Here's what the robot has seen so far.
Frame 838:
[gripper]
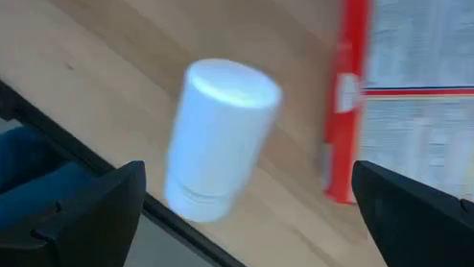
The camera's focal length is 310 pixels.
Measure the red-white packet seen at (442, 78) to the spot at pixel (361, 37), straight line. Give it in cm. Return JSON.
{"estimate_cm": 3.9}
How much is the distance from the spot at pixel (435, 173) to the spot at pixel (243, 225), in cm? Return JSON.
{"estimate_cm": 13.3}
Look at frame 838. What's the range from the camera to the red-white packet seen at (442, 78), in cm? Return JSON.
{"estimate_cm": 13.1}
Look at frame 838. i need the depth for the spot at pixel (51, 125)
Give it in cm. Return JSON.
{"estimate_cm": 21.0}
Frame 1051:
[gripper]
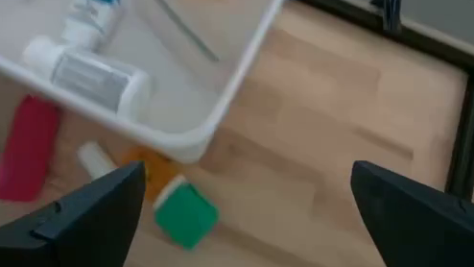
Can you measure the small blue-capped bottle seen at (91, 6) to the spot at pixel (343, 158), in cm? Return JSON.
{"estimate_cm": 36.3}
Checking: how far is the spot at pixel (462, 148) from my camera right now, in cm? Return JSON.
{"estimate_cm": 40.7}
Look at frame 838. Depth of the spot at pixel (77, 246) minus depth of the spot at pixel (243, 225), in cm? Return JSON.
{"estimate_cm": -17.2}
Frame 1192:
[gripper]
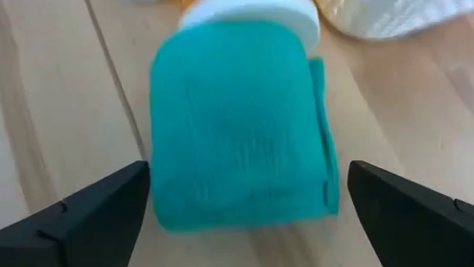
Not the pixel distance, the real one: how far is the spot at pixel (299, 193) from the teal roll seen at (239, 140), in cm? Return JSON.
{"estimate_cm": 2.1}
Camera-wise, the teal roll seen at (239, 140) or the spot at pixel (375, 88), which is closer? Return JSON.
{"estimate": "teal roll seen at (239, 140)"}
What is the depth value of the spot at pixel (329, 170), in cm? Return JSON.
{"estimate_cm": 8.9}
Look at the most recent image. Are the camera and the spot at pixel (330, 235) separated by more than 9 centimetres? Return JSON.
{"estimate": true}
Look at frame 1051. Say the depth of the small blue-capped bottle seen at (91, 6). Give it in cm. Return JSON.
{"estimate_cm": 36.9}
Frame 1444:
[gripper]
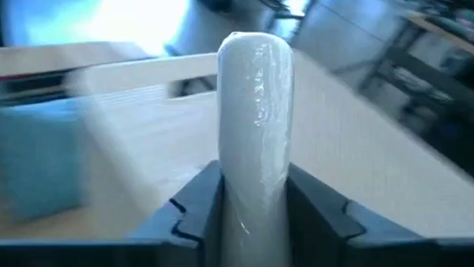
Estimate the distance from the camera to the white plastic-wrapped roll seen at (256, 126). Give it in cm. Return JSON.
{"estimate_cm": 8.8}
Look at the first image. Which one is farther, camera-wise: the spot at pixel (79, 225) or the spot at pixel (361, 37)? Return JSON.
{"estimate": "spot at pixel (361, 37)"}
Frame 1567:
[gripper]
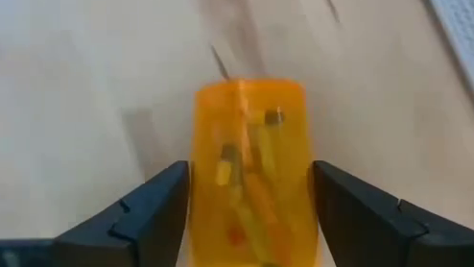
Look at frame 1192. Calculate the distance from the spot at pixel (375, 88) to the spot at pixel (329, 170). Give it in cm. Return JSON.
{"estimate_cm": 5.8}
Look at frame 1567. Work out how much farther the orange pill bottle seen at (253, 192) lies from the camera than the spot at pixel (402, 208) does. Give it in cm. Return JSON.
{"estimate_cm": 2.4}
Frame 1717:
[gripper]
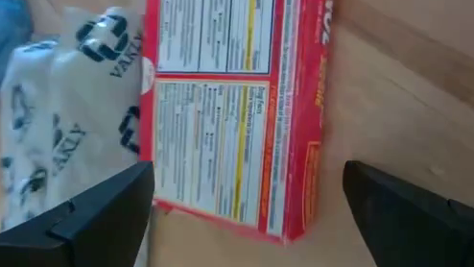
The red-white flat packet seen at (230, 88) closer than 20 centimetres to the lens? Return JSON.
{"estimate": true}
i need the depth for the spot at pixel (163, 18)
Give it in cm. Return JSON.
{"estimate_cm": 12.7}
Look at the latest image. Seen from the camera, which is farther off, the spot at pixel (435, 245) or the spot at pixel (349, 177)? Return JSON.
{"estimate": "spot at pixel (349, 177)"}
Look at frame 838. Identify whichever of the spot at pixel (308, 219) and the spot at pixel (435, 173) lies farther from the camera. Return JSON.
{"estimate": "spot at pixel (308, 219)"}
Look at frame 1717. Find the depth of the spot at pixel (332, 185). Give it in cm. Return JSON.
{"estimate_cm": 12.8}
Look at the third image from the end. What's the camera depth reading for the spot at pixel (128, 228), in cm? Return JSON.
{"estimate_cm": 23.4}
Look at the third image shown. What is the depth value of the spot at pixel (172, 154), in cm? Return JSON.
{"estimate_cm": 8.5}
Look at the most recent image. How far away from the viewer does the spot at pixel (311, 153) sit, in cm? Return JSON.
{"estimate_cm": 11.4}
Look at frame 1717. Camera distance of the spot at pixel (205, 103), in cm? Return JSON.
{"estimate_cm": 12.0}
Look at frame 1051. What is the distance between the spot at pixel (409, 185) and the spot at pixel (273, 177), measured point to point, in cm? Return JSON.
{"estimate_cm": 30.3}
